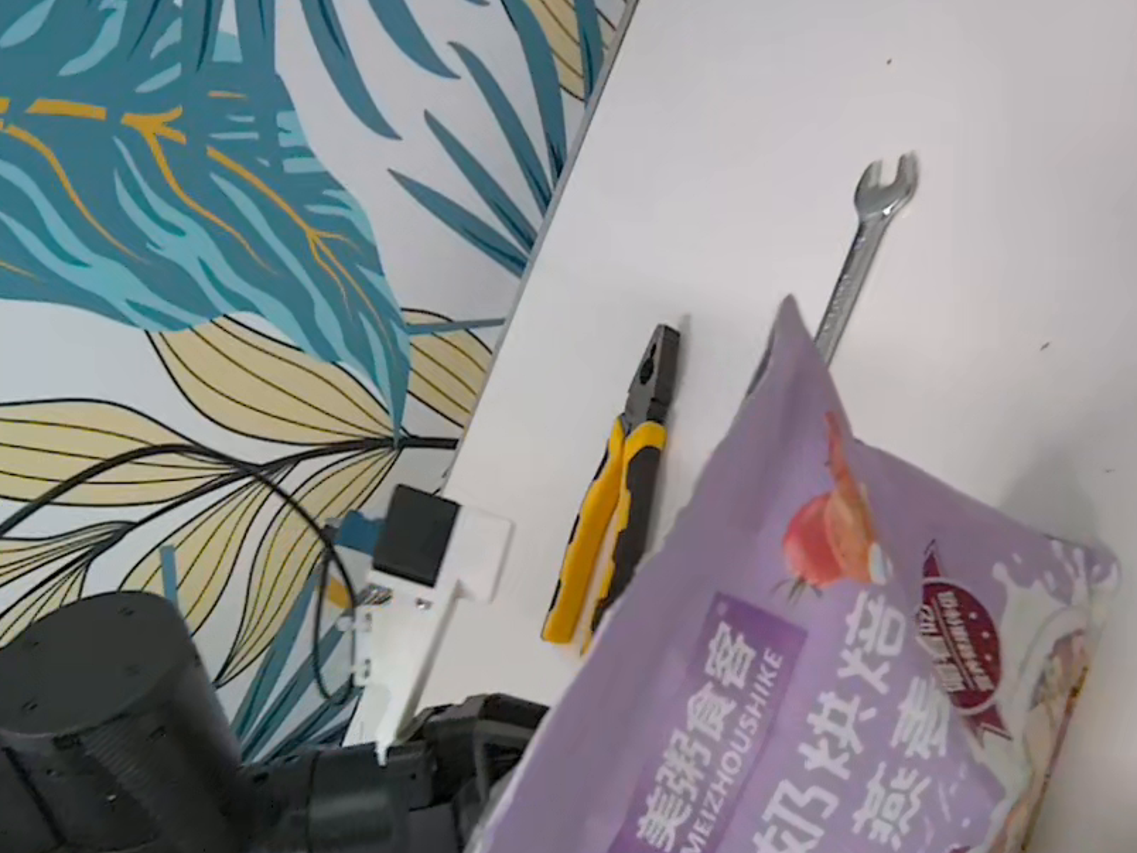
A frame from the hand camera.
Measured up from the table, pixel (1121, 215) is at 0.0 cm.
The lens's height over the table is 33.5 cm.
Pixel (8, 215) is 28.2 cm above the table.
